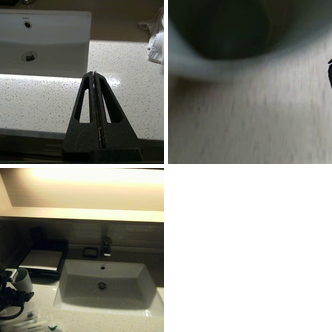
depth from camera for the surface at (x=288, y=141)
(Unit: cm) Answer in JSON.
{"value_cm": 16.1}

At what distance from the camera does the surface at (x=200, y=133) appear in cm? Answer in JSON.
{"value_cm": 15.6}

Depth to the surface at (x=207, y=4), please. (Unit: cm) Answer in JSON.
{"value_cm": 15.9}

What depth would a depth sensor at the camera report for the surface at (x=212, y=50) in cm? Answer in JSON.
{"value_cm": 15.9}

